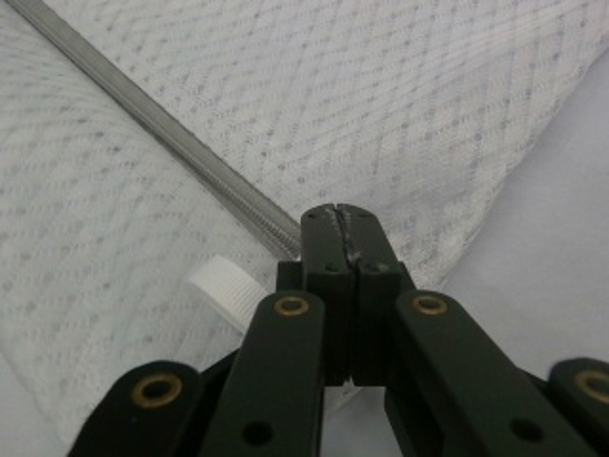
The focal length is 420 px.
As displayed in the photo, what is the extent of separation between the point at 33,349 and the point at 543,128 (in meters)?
0.143

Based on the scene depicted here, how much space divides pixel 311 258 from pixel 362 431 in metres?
0.042

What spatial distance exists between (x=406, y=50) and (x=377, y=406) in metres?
0.115

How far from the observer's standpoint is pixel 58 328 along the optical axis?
3.59 inches

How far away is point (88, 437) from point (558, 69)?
0.486 feet

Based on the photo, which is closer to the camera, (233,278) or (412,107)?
(233,278)

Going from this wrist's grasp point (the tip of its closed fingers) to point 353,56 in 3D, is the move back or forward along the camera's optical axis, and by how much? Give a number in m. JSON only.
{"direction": "forward", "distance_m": 0.031}

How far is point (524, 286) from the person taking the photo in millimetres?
102

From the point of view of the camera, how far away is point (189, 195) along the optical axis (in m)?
0.107

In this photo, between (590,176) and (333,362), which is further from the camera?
(590,176)

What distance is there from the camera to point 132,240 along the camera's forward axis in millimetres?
99

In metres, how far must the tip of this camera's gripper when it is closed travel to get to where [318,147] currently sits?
0.032

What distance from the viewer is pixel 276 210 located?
10.4cm

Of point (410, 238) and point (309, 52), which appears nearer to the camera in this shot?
point (410, 238)

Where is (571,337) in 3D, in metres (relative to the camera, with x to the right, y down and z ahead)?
(0.063, 0.026, 0.095)

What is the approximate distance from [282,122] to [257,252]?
5.3cm

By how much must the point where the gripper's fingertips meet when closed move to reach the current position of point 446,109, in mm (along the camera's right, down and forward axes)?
(33, -43, 14)

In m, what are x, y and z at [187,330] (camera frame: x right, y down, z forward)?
(-0.025, 0.022, 0.089)

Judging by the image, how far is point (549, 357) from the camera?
0.309 feet

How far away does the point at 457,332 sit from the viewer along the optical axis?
61 millimetres

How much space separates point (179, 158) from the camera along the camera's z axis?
0.418 ft

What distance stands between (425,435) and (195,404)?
0.034 m

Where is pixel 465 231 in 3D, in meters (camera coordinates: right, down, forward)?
(0.037, 0.001, 0.095)

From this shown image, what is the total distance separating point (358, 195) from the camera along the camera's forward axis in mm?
102

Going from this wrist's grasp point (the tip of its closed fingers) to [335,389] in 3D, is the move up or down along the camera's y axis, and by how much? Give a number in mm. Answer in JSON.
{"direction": "down", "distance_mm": 27}

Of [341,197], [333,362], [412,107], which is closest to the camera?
[333,362]

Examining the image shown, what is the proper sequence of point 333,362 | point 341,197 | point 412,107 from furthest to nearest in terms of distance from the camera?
point 412,107 > point 341,197 > point 333,362
